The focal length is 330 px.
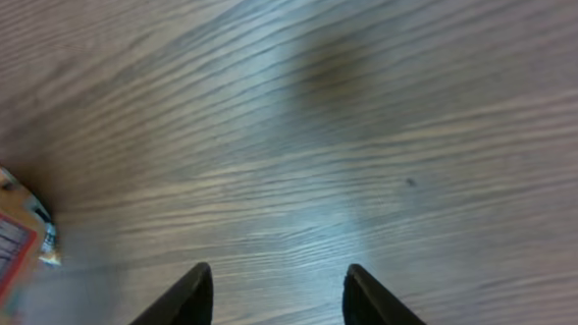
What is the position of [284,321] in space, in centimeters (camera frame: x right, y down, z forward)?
(-0.5, 16.6, 34.4)

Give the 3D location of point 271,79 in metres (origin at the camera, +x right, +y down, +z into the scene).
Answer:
(-0.013, -0.062, 0.248)

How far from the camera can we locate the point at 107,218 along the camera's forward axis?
312 millimetres

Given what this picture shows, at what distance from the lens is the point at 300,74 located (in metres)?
0.24

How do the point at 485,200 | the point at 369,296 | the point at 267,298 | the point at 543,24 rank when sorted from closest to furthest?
the point at 369,296 < the point at 543,24 < the point at 485,200 < the point at 267,298

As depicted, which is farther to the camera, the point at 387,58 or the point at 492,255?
the point at 492,255

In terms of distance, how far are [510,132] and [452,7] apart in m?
0.10

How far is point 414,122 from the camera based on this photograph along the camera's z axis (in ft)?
0.83

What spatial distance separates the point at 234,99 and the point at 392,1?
5.15 inches

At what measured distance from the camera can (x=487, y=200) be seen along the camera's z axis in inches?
10.74

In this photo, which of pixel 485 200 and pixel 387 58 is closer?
pixel 387 58

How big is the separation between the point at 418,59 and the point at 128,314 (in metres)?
0.38

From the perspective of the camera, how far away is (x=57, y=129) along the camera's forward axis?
0.28 m

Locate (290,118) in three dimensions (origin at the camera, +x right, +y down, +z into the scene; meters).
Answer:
(0.001, -0.034, 0.259)

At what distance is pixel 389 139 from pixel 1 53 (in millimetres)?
319

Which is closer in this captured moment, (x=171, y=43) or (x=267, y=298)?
(x=171, y=43)

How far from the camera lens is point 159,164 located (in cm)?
28.4

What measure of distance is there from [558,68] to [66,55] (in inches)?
14.22

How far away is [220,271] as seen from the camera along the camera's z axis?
325 millimetres

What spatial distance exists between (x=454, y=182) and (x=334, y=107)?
0.376 ft

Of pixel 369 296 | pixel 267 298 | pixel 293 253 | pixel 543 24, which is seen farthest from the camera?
pixel 267 298

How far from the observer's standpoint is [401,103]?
0.813 ft

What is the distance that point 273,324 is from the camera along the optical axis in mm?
348
